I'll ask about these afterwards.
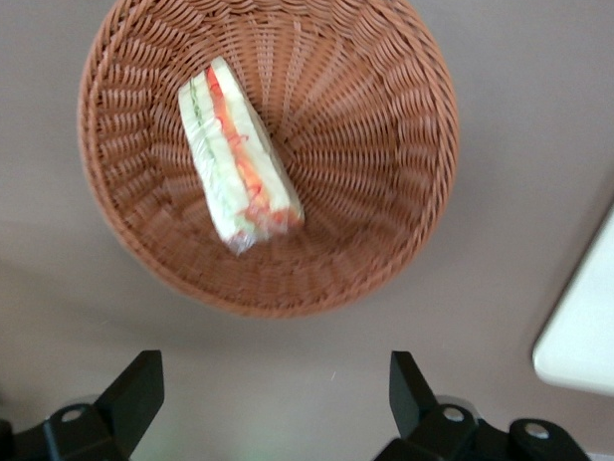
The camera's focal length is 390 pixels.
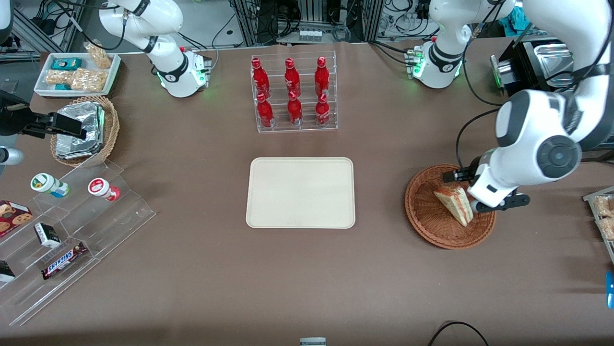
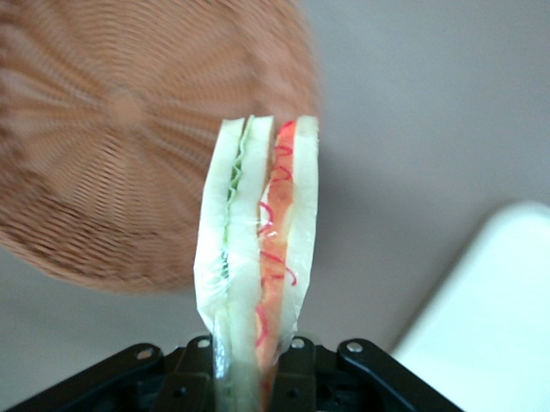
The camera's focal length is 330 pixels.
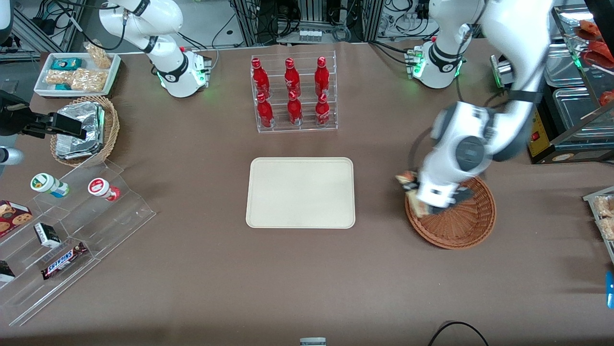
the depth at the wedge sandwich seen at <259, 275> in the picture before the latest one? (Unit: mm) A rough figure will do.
116 mm
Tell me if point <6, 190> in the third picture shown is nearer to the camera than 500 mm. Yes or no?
yes
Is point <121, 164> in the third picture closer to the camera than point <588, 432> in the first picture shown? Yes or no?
yes
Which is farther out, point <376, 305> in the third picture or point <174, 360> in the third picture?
point <376, 305> in the third picture
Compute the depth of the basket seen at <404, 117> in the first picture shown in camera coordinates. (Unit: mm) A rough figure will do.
314 mm
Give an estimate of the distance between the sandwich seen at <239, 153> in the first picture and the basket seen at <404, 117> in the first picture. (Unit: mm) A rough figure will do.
143 mm
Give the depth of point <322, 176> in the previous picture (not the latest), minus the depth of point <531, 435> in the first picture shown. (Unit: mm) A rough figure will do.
190 mm
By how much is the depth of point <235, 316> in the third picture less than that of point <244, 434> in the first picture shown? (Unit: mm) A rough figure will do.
396 mm
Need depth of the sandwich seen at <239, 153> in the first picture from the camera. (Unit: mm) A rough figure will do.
258 mm
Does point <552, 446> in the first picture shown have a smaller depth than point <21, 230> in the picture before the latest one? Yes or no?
yes
